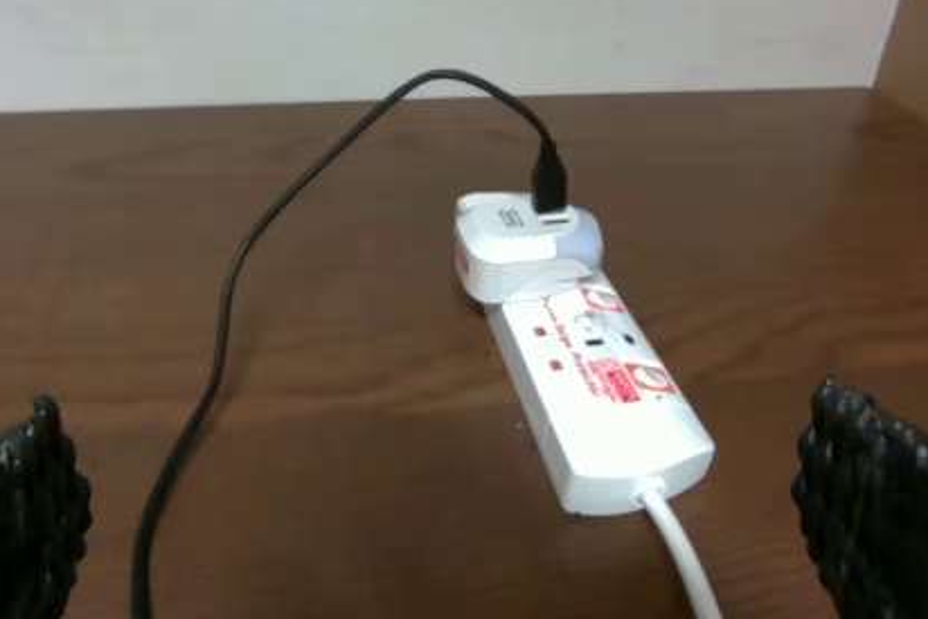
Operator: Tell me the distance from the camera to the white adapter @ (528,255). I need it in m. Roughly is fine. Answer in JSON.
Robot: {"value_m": 0.34}
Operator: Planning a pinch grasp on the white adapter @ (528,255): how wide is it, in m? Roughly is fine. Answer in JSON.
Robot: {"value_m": 0.05}
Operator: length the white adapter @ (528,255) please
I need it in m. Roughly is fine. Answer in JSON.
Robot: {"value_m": 0.07}
